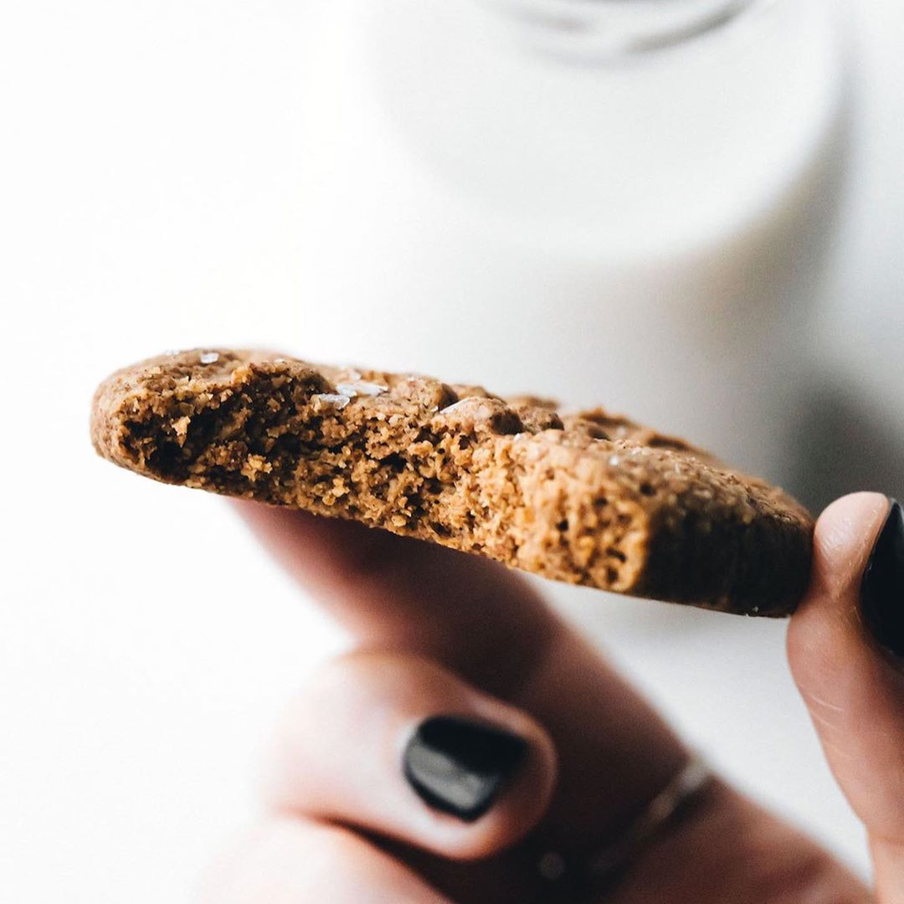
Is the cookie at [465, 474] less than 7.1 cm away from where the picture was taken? nope
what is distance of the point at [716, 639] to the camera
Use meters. approximately 0.208 m
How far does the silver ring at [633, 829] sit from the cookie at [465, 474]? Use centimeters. approximately 7.7 cm
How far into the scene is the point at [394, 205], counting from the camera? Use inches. approximately 7.0 in
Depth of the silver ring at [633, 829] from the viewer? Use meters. approximately 0.189 m
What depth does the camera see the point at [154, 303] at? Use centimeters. approximately 22.6 cm
